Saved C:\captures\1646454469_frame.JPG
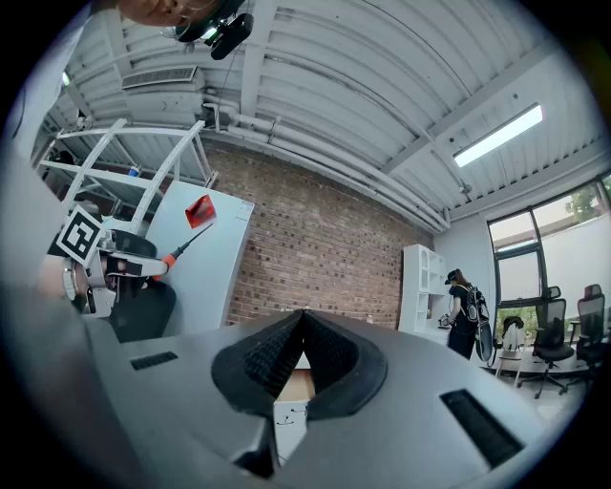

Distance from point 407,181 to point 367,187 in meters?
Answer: around 0.78 meters
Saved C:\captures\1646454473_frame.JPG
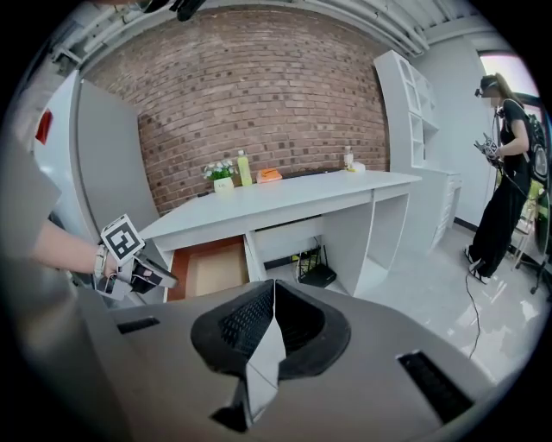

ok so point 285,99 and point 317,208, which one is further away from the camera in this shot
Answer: point 285,99
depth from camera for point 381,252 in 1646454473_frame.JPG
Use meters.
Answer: around 0.78 meters
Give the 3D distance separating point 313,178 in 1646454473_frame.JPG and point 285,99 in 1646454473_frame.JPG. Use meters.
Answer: around 0.62 meters
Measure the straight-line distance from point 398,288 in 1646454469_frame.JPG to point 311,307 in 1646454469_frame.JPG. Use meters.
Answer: around 1.34 meters
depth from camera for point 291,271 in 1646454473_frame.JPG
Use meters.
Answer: around 1.03 meters
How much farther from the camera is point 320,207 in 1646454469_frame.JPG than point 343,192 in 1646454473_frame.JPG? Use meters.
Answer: 1.29 meters
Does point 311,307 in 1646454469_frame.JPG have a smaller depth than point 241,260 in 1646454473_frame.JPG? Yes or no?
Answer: no
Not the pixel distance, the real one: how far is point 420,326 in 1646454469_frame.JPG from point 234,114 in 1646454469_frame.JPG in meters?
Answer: around 3.22 meters
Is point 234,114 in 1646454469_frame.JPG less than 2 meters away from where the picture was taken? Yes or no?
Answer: yes
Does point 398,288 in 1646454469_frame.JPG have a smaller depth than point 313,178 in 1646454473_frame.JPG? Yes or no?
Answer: no
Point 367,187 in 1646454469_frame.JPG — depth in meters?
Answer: around 1.77 meters
